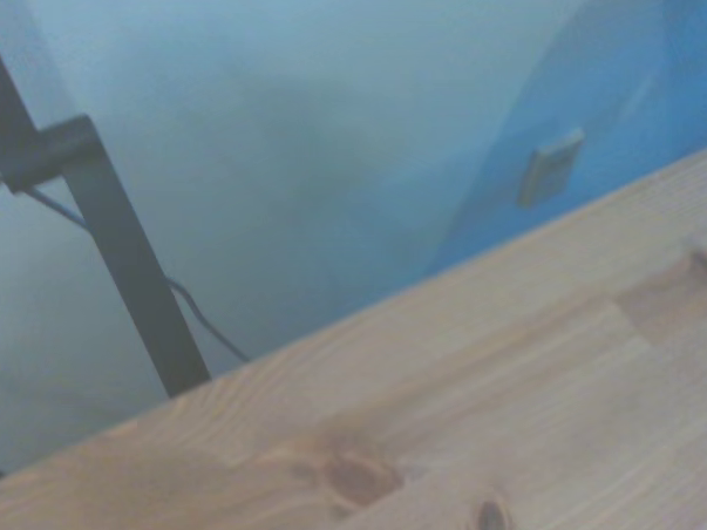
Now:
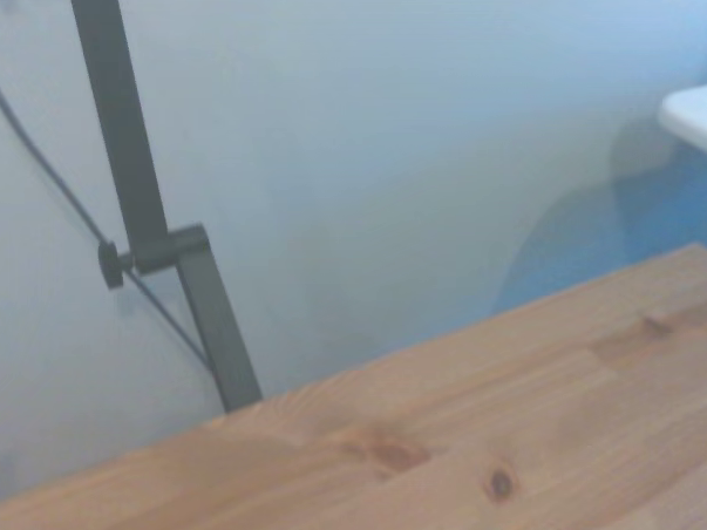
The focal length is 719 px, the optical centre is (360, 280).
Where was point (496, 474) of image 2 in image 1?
[485, 508]
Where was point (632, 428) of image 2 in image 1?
[663, 432]
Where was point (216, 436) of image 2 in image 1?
[125, 452]
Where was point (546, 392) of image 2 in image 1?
[558, 374]
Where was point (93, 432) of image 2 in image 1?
[32, 298]
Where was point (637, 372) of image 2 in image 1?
[676, 340]
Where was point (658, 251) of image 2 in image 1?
[697, 56]
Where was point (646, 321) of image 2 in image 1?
[694, 256]
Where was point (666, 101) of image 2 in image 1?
out of view
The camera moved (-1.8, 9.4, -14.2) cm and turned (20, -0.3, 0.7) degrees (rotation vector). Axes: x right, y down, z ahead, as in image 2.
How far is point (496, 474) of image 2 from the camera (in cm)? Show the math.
In image 1: (485, 508)
Lens distortion: small
Without the rotation = (485, 508) rotated by (-20, 0.3, -0.7) degrees = (520, 832)
Shift in y = 832 − 474 = 358 px
Pixels from centre = 832 − 280 = 552 px
Depth = (focal length × move down − pixels from centre × move ahead) ÷ shift = (719 × 9.4 − 552 × (-14.2)) ÷ 358 = (6758.6 − (-7838.4)) ÷ 358 = 14597 ÷ 358 = 40.8 cm
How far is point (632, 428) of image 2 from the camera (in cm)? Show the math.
In image 1: (663, 432)
Lens distortion: small
Without the rotation = (663, 432) rotated by (-20, 0.3, -0.7) degrees = (718, 724)
Shift in y = 724 − 428 = 296 px
Pixels from centre = 724 − 280 = 444 px
Depth = (focal length × move down − pixels from centre × move ahead) ÷ shift = (719 × 9.4 − 444 × (-14.2)) ÷ 296 = (6758.6 − (-6304.8)) ÷ 296 = 13063.4 ÷ 296 = 44.1 cm
